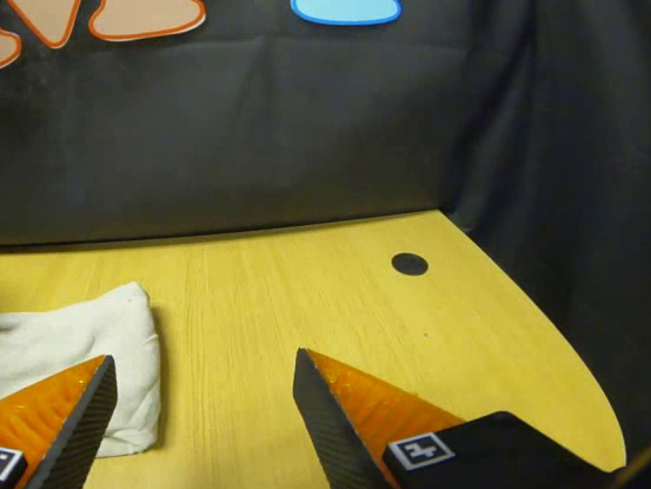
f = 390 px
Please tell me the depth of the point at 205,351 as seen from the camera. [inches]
14.5 inches.

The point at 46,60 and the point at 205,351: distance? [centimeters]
41.5 centimeters.

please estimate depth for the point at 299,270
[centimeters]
50.0 centimeters.

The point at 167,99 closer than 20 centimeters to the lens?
Nope.

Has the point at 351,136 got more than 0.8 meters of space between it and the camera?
Nope.

